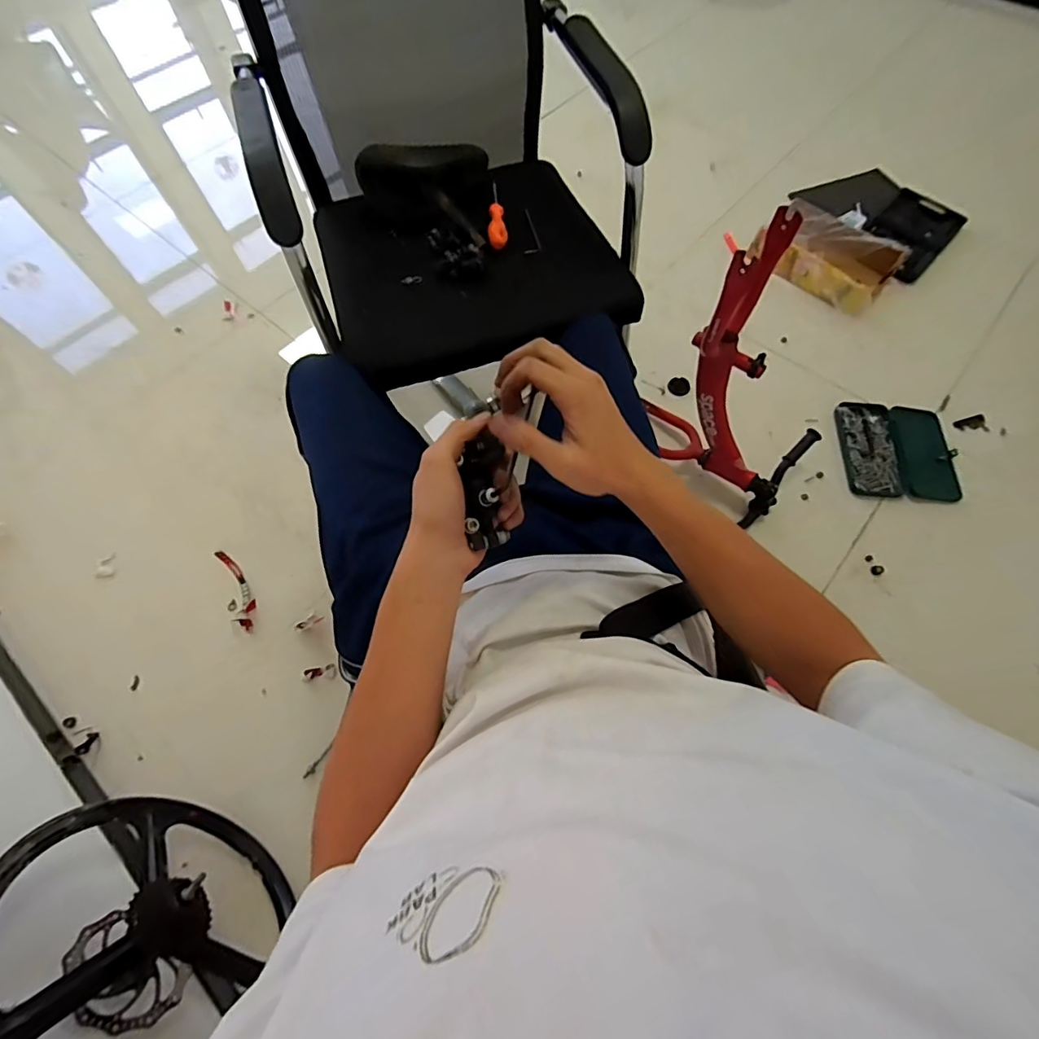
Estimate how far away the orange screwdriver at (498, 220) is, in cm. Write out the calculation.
Edge pixels: (492, 181), (504, 247)
Real span across the view ≈ 11.7 cm
Apparent span = √((504 − 492)² + (247 − 181)²) = 67 px
Focal length ≈ 490 px
Depth = focal length × real span ÷ apparent span = 490 × 11.7 ÷ 67 = 85.6 cm
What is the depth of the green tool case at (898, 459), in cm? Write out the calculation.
Edge pixels: (841, 452), (953, 452)
Real span across the view ≈ 26.5 cm
Apparent span = 953 − 841 = 112 px
Depth = focal length × real span ÷ apparent span = 490 × 26.5 ÷ 112 = 115.9 cm
